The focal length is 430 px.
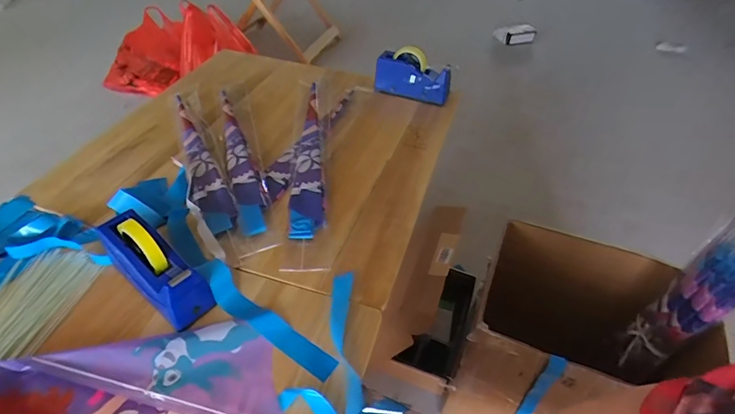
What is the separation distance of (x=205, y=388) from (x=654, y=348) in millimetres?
860

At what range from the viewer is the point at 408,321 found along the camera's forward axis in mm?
1012

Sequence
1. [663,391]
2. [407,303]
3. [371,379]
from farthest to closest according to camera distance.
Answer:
[371,379]
[407,303]
[663,391]

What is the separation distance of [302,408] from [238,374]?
0.366ft

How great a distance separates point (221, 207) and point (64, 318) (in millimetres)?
309

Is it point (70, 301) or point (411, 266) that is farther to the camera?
point (411, 266)

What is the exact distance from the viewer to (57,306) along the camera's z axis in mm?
711

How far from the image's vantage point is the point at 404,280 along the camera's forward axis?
3.413 feet

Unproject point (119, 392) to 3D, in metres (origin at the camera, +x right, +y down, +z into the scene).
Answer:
(-0.336, 0.251, 0.580)

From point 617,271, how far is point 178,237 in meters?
0.945

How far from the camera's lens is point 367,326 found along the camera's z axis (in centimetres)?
70.7

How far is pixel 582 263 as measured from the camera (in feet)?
3.285

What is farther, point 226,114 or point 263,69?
point 263,69

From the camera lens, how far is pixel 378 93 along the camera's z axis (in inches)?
49.86

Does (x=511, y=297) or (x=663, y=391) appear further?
(x=511, y=297)

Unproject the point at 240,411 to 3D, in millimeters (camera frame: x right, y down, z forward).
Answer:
(-173, 277, 582)

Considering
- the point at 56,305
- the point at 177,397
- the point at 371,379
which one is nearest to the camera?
the point at 177,397

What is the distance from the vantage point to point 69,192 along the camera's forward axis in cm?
89.4

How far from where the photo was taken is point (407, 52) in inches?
46.19

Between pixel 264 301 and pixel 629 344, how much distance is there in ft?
2.600

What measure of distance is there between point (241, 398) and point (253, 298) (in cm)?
17.2

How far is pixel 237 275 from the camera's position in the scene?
0.738 m

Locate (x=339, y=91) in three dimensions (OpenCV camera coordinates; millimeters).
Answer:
(-79, -320, 1189)
